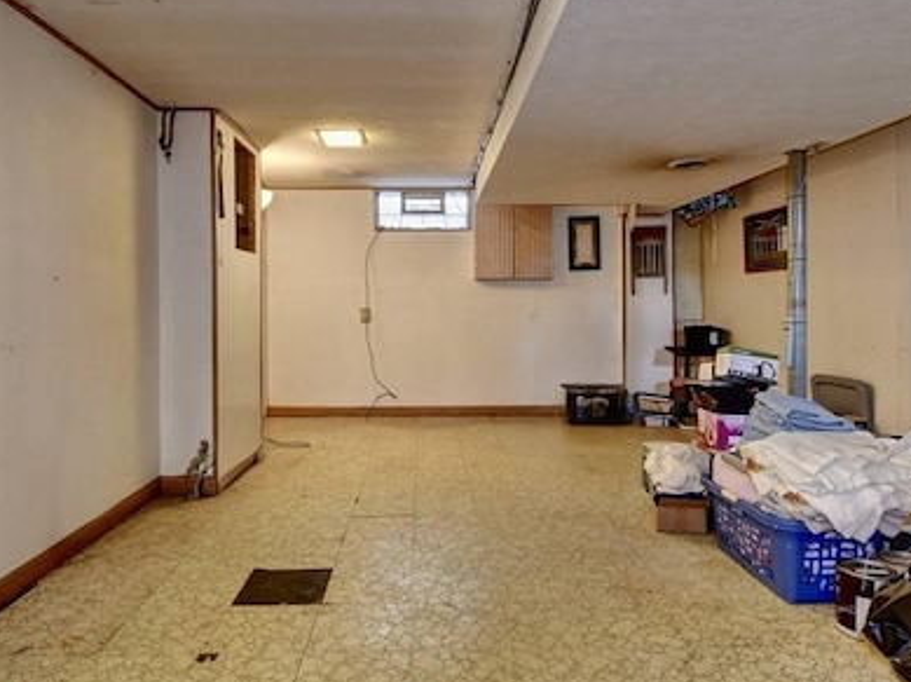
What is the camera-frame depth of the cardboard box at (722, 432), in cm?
310.2
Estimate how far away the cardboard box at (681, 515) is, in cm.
301.4
